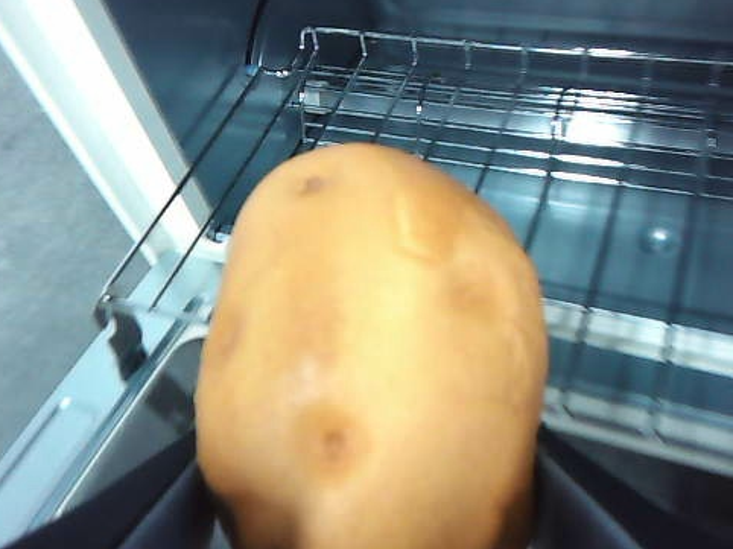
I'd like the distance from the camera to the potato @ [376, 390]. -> 0.088 meters
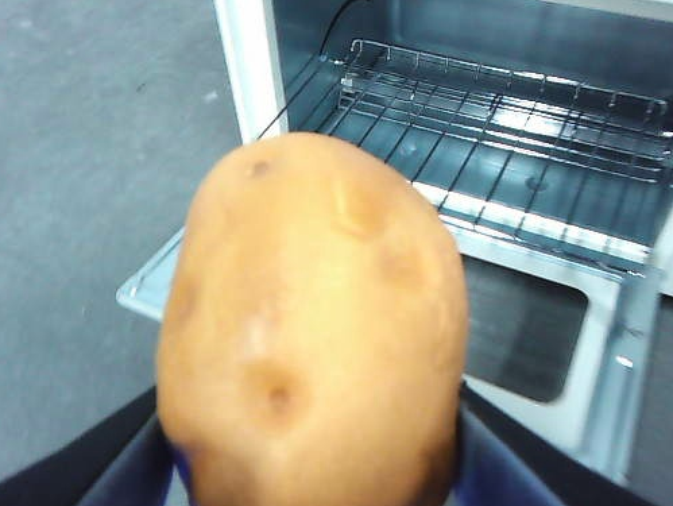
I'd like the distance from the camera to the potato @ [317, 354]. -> 0.089 meters
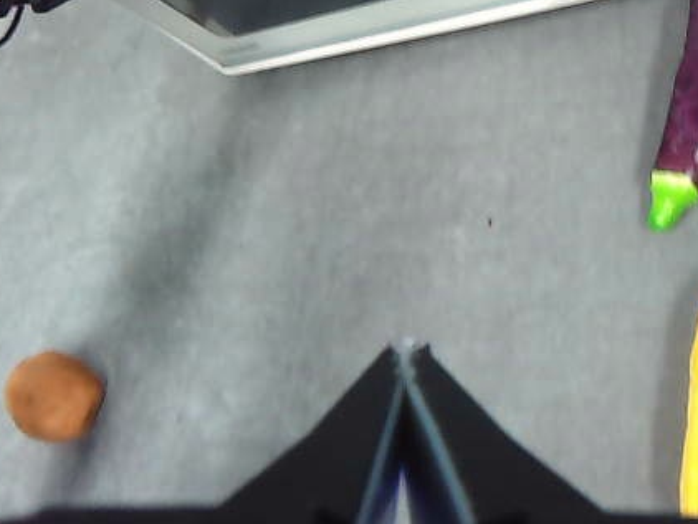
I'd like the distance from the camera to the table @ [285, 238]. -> 0.567 meters
